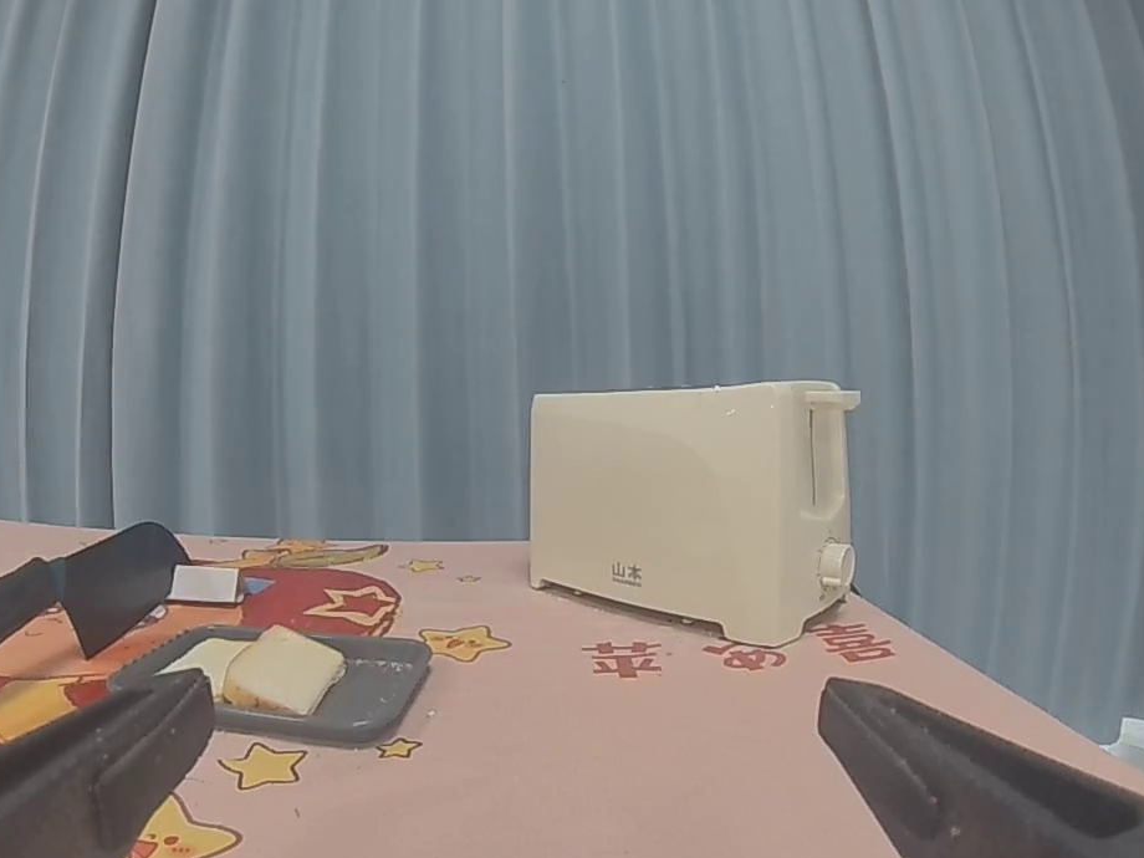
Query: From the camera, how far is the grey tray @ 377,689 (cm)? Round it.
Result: The depth is 32 cm.
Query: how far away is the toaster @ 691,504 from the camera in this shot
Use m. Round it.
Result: 0.40 m or so.
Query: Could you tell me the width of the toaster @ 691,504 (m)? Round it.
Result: Probably around 0.15 m.
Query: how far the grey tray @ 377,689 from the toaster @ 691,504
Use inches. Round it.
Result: Roughly 9 in in a straight line.
